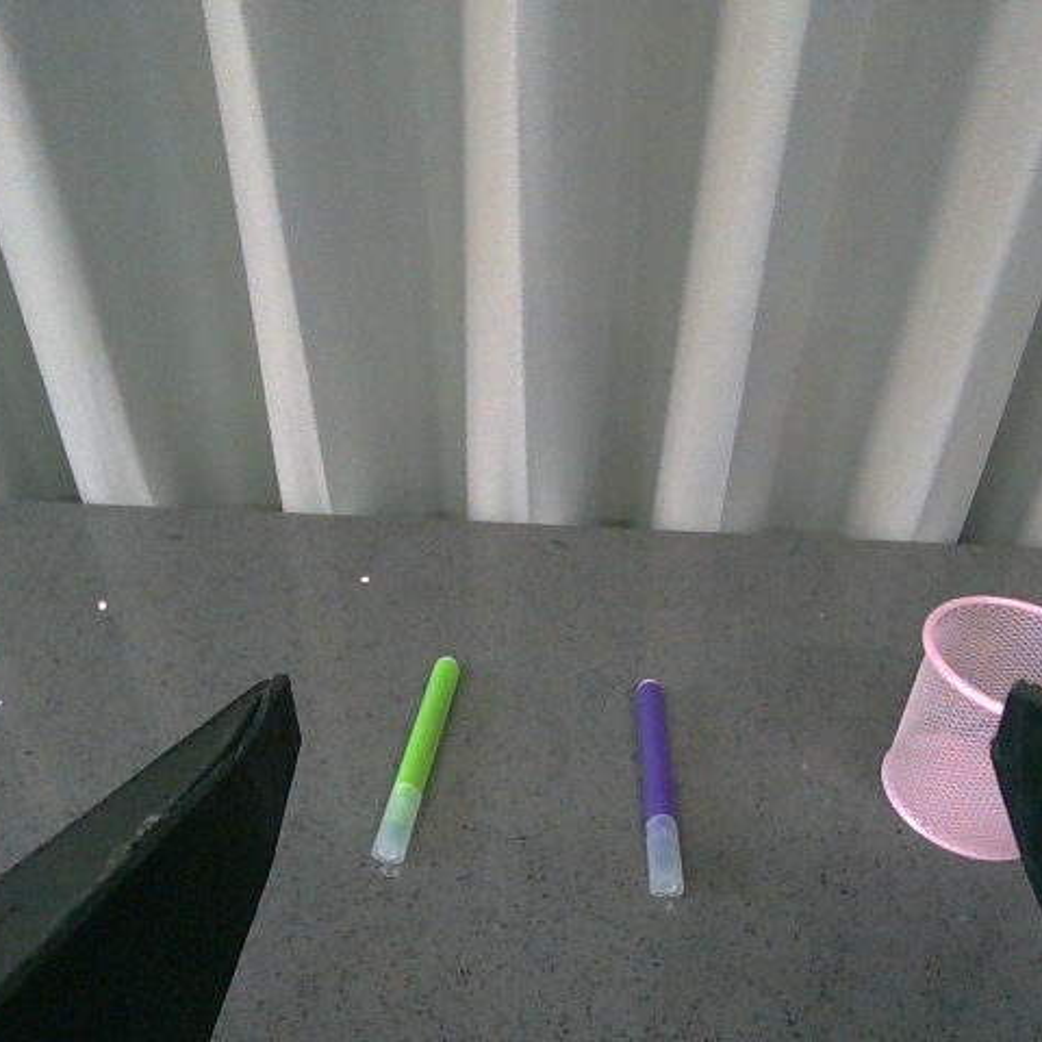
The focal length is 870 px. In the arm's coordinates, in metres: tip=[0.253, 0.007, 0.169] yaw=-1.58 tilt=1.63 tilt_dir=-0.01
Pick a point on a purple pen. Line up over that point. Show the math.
Purple pen: at (658, 784)
Where the gripper would land: below the image
Error right in the image ≈ 0.049 m
Error up in the image ≈ 0.253 m
Image right, in the arm's axes = (cos(yaw), sin(yaw)) = (cos(-1.58), sin(-1.58)) = (-0.009, -1.000)
Image up, in the arm's axes = (-sin(yaw), cos(yaw)) = (1.000, -0.009)
Move = error right · image right + error up · image up = 0.049 · (-0.009, -1.000) + 0.253 · (1.000, -0.009) = (0.253, -0.051) m
Goal = tip + move = (0.253, 0.007) + (0.253, -0.051) = (0.506, -0.044) m
Length of the move = √(0.253² + (-0.051)²) = 0.258 m
Lined up to begin with (within 0.02 m)? 0.258 ≥ 0.02, so no
